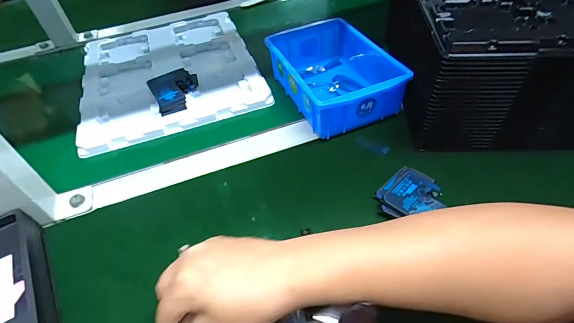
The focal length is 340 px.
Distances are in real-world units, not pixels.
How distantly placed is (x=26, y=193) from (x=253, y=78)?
13.05 inches

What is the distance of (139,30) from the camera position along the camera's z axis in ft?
2.31

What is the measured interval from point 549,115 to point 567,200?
13.25 inches

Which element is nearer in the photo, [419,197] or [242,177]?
[419,197]

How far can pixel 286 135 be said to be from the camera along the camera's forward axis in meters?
0.46

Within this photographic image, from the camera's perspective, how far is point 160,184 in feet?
1.39

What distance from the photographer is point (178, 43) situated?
0.66 meters

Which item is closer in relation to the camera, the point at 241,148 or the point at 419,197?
the point at 419,197

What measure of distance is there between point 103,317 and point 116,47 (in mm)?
533

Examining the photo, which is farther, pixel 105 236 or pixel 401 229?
pixel 105 236

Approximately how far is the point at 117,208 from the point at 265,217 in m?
0.18

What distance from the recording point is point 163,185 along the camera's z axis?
16.64 inches

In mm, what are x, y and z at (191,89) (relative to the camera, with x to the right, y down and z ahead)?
(-147, -112, 531)

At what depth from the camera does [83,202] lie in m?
0.41

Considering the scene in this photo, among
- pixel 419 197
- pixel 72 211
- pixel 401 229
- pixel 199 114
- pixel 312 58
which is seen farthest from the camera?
pixel 312 58

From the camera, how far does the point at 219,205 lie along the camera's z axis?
15.54 inches

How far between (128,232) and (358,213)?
0.25 metres

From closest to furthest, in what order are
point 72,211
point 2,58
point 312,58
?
point 72,211 → point 312,58 → point 2,58

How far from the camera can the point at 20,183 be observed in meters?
0.35

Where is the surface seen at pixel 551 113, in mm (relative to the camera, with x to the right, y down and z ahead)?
(368, -67, 478)

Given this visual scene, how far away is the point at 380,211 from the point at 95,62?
1.880 feet

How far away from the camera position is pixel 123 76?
0.60m

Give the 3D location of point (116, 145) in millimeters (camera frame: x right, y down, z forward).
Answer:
(-235, -22, 475)
